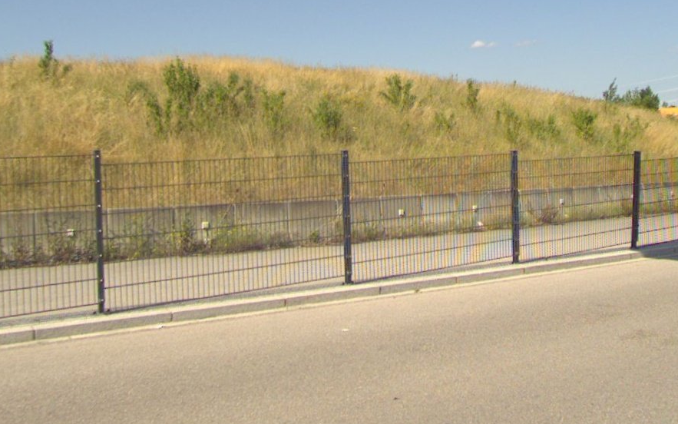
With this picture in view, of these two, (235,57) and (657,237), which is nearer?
(657,237)

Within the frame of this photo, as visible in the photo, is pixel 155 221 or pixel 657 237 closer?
pixel 155 221

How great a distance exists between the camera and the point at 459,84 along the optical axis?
33757 millimetres

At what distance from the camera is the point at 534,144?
25965 millimetres

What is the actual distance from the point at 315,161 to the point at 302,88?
8.49 m

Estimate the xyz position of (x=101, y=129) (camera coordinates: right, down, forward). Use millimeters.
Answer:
(-5547, -1886, 17897)

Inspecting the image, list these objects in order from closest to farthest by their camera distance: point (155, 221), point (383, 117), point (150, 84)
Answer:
point (155, 221) → point (150, 84) → point (383, 117)

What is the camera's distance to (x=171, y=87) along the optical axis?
20.8 metres

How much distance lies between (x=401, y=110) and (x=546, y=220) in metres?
9.17

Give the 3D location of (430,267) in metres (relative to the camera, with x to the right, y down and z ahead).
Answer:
(1.14, 0.65, 9.51)

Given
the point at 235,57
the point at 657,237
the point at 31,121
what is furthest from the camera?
the point at 235,57

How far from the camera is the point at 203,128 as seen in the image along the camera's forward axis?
19463 millimetres

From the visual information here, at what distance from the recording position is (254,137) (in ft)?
65.1

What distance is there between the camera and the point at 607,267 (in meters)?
9.40

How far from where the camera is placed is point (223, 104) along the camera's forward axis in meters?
21.7

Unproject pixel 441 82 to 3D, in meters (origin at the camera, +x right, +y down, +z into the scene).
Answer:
(4.64, -5.66, 34.01)

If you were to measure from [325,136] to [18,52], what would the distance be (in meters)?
11.1

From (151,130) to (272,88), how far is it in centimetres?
623

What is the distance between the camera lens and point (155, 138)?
16.7m

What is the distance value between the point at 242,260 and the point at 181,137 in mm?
8229

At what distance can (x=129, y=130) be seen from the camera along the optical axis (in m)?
16.9

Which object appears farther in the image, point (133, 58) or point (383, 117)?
point (133, 58)

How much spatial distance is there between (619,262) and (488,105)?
22.6 m
